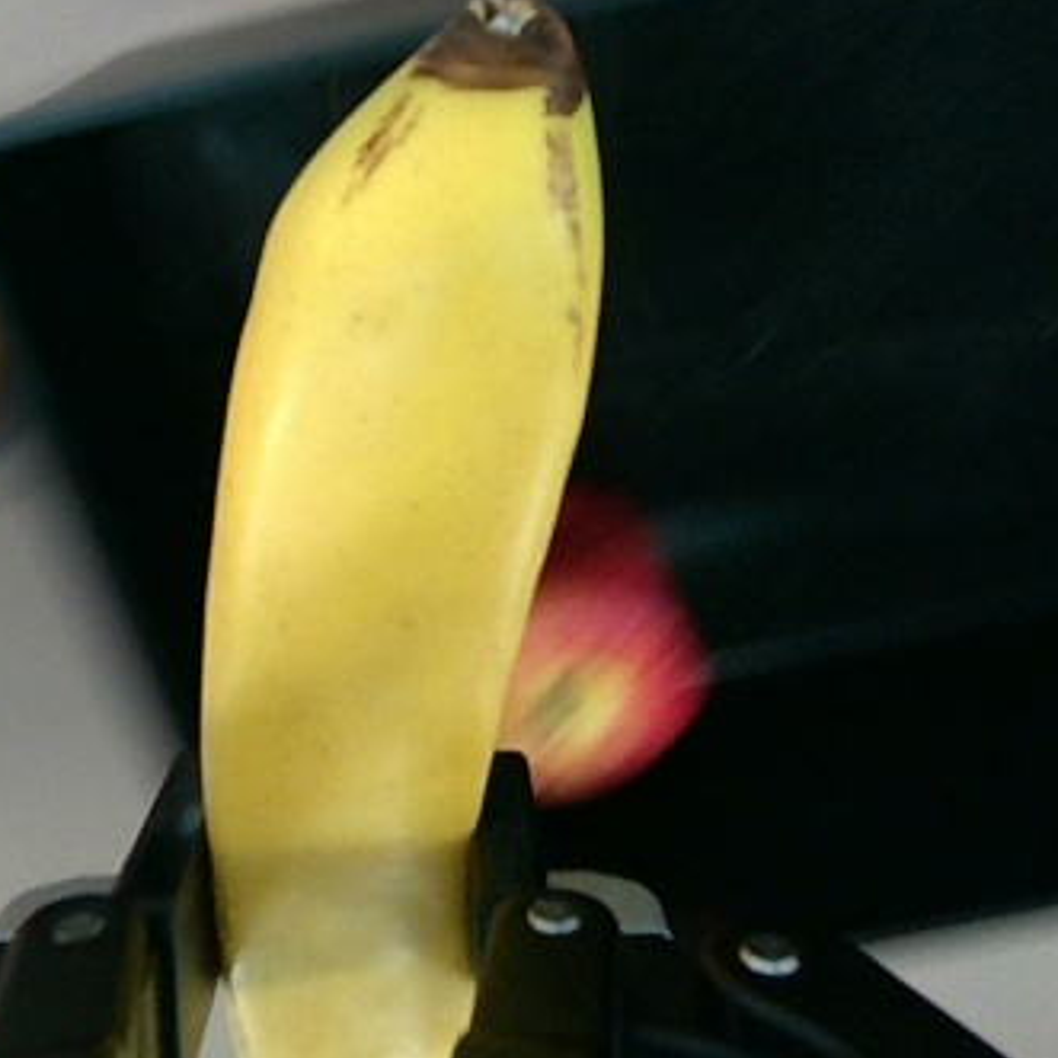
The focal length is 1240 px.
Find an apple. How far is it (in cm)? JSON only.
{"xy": [621, 666], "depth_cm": 29.9}
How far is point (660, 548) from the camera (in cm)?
36.2
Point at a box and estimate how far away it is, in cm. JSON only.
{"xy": [998, 212], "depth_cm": 32.1}
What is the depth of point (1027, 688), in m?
0.35
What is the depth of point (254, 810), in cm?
14.0
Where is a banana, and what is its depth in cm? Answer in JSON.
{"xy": [401, 471], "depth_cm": 13.5}
